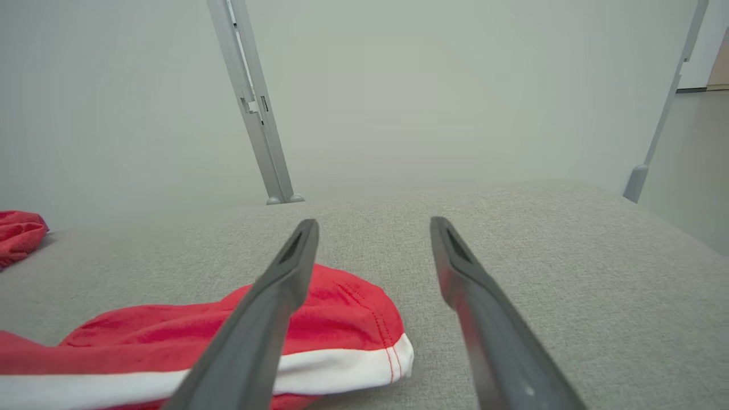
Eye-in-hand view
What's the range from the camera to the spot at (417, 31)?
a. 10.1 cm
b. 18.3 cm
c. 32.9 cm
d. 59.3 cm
d. 59.3 cm
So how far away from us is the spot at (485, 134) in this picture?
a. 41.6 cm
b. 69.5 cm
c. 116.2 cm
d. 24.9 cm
b. 69.5 cm
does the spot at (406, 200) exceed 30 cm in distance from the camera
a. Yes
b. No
a. Yes
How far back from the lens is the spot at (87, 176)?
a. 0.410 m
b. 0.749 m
b. 0.749 m
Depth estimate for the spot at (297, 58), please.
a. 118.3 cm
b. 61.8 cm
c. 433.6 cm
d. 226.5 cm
b. 61.8 cm
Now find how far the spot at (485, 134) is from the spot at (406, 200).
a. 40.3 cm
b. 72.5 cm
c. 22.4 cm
a. 40.3 cm
